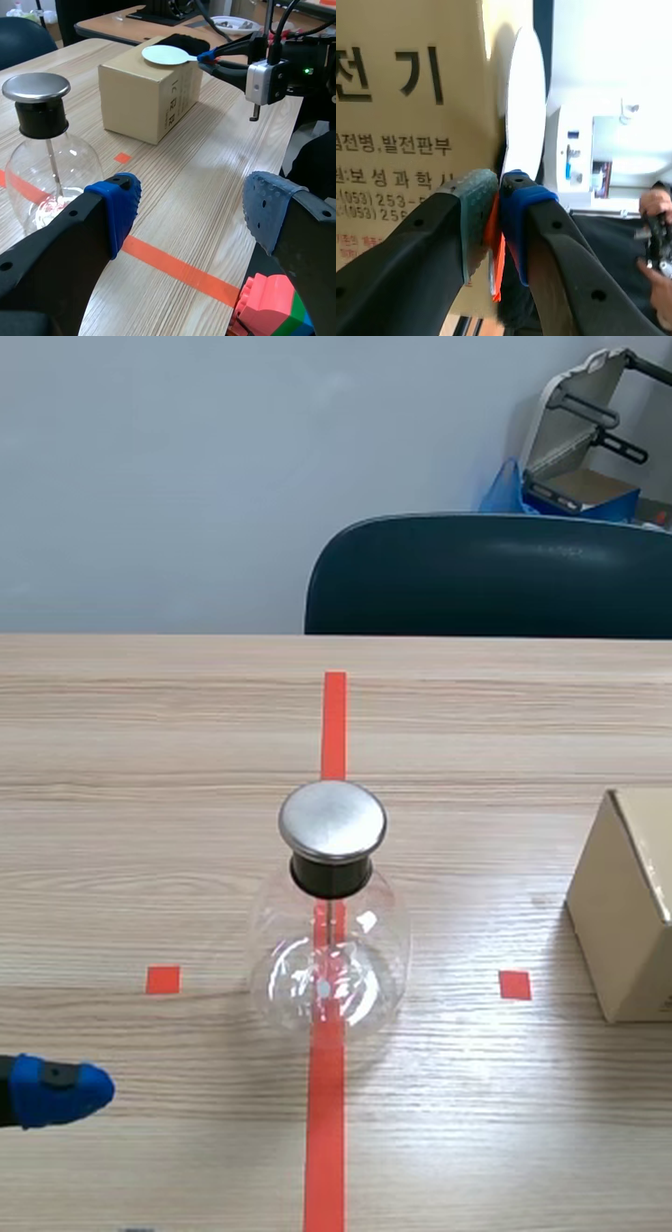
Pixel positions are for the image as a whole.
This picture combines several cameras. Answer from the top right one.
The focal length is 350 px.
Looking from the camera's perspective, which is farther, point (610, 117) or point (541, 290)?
point (610, 117)

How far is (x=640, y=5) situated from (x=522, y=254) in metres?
1.84

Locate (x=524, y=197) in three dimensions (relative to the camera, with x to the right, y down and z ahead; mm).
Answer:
(6, 8, 93)

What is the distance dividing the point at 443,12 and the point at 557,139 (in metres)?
2.14

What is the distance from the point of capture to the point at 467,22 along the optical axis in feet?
0.37

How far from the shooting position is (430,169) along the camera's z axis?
143 mm

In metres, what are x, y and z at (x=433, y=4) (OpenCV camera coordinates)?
(-0.022, -0.052, 0.113)

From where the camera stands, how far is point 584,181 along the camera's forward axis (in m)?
2.42

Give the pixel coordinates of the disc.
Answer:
[526, 105]

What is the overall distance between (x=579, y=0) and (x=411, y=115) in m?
1.76

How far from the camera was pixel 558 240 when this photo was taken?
75mm

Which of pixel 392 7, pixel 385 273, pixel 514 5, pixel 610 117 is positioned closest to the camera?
pixel 385 273

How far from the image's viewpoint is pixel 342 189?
15.9 cm

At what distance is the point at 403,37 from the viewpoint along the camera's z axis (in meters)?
0.12

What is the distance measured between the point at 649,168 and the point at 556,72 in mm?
1039

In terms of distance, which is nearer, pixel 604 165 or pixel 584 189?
pixel 584 189

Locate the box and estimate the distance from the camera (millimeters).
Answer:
(356, 95), 135 millimeters

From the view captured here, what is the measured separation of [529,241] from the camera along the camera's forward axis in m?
0.09

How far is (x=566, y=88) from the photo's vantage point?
2633 mm
